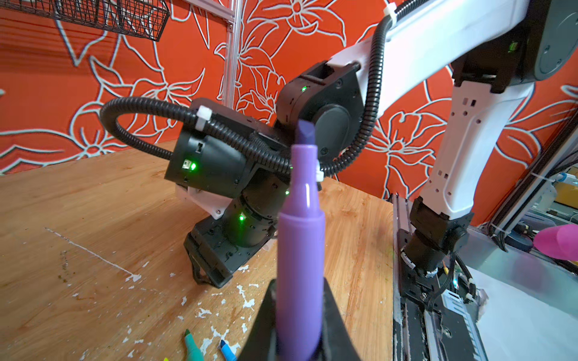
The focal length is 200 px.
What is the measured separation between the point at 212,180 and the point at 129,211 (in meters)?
0.33

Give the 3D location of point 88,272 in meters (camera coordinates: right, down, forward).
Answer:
(-0.269, 0.122, 0.267)

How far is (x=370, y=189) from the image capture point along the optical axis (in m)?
0.75

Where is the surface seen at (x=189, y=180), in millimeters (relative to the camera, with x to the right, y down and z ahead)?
(-79, 4, 156)

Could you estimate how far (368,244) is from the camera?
44.5cm

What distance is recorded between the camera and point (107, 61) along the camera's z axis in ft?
1.54

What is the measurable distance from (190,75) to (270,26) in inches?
12.84

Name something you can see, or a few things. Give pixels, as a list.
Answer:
- purple pen (302, 249)

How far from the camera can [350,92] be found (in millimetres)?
162

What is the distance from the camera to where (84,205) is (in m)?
0.36

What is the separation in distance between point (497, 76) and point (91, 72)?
728 mm

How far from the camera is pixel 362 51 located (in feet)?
0.58

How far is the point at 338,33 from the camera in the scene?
0.64 m

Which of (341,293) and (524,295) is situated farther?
(524,295)

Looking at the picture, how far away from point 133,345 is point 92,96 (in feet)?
1.67

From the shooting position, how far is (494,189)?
1.884 ft

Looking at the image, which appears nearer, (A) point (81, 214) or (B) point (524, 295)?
(A) point (81, 214)

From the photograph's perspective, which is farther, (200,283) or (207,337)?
(200,283)
